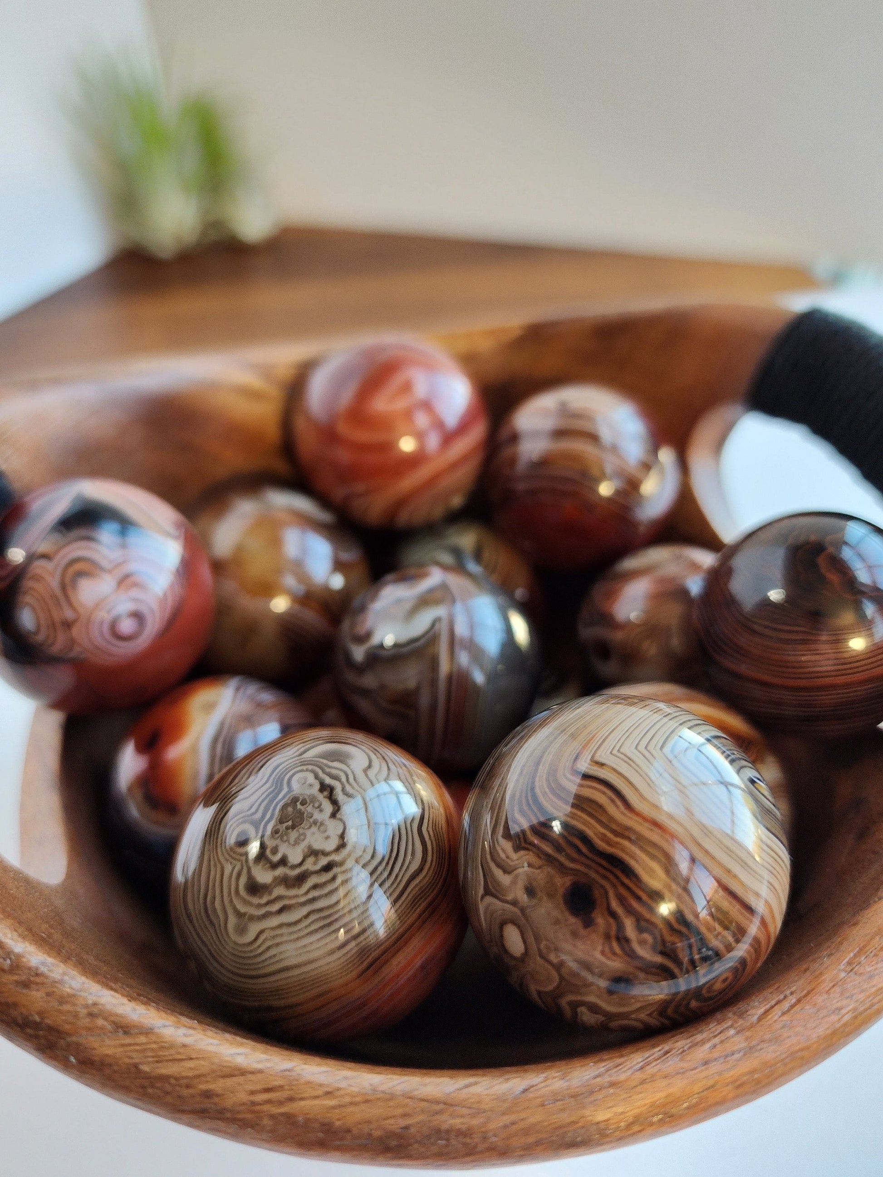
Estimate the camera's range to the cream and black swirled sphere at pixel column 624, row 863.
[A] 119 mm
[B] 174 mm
B
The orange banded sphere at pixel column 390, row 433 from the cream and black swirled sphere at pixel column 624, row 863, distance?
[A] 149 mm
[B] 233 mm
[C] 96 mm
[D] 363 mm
C
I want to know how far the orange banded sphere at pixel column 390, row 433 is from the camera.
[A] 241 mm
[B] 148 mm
A
